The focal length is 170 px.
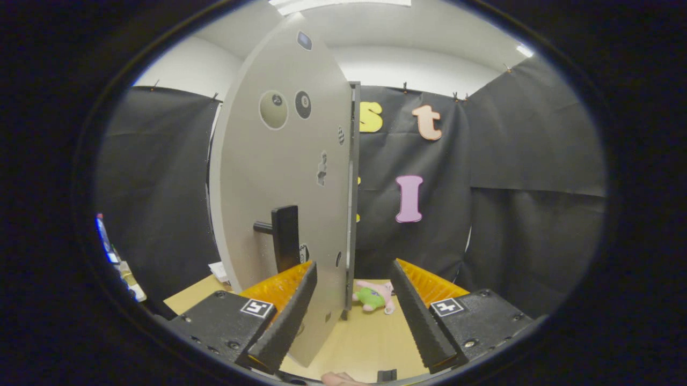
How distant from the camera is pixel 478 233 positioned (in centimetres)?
76.4

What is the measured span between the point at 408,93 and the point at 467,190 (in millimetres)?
785

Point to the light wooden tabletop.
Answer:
[359, 343]

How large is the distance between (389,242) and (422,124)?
0.822 m

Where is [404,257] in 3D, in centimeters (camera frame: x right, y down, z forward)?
(34.5, 44.0, 96.7)

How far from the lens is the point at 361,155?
94.9 centimetres

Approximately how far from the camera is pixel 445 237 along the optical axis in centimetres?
90.9

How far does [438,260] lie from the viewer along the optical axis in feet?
3.051

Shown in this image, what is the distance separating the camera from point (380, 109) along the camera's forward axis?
2.948 ft

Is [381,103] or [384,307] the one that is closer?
[384,307]

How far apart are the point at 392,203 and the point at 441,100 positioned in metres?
0.846

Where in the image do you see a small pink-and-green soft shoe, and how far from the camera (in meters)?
(375,297), 0.555 meters

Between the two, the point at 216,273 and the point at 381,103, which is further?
the point at 381,103

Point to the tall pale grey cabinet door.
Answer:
[284,177]

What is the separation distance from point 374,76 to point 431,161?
96.2cm

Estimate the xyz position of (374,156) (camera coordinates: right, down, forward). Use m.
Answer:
(0.147, -0.252, 0.937)

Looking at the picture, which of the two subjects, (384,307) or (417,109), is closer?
(384,307)

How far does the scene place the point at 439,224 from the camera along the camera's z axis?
91.0cm

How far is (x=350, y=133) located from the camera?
1.292 feet

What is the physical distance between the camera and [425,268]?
3.138 feet
